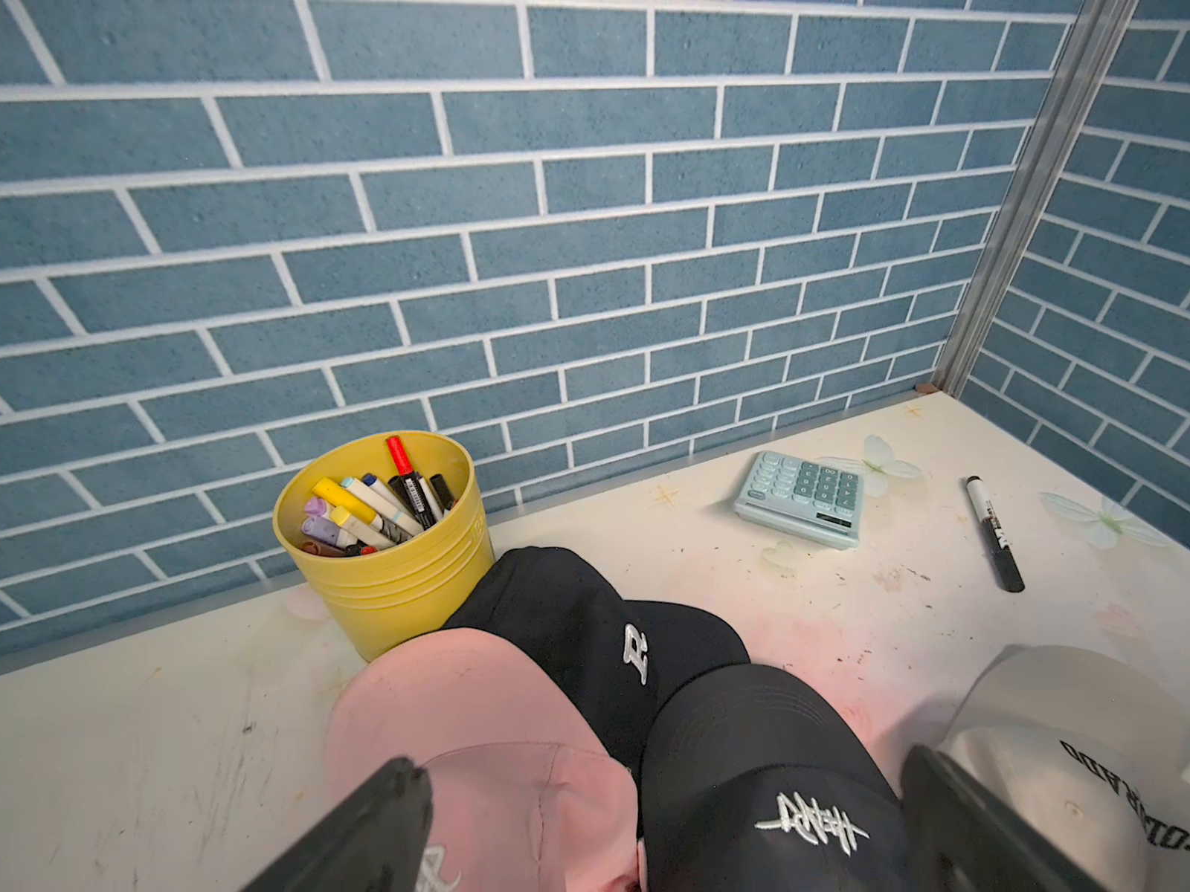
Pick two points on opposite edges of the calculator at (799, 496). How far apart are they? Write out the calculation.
Physical size ≈ 11.9 cm
Edge pixels: (745, 479), (859, 515)
Size in pixels = sqrt((859 - 745)^2 + (515 - 479)^2) = 120 px
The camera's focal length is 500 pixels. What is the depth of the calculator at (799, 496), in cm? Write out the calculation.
Depth = focal length * physical size / size in pixels = 500 * 11.9 / 120 = 49.6 cm
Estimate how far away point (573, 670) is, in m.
0.300
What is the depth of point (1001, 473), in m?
0.593
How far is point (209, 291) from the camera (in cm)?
32.7
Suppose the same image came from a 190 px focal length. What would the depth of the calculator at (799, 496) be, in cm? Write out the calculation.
Depth = focal length * physical size / size in pixels = 190 * 11.9 / 120 = 18.8 cm
